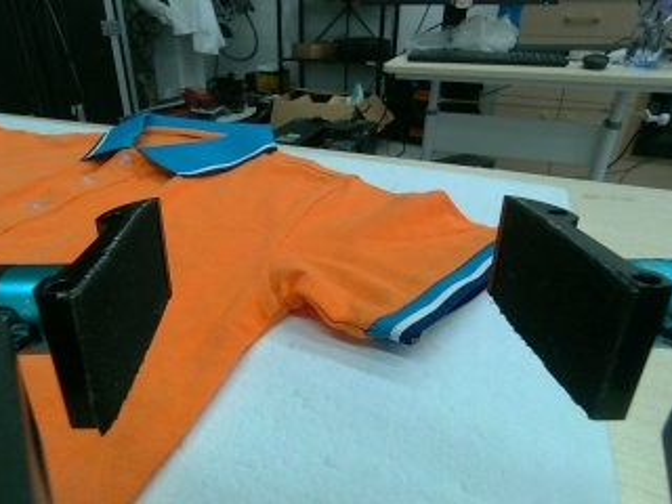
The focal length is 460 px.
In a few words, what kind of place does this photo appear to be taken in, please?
A cluttered workshop or lab
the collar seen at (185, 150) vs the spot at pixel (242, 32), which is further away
spot at pixel (242, 32)
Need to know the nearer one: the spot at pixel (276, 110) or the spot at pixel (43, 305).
spot at pixel (43, 305)
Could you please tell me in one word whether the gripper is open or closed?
Open
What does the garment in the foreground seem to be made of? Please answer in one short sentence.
It seems to be made of soft knitted fabric.
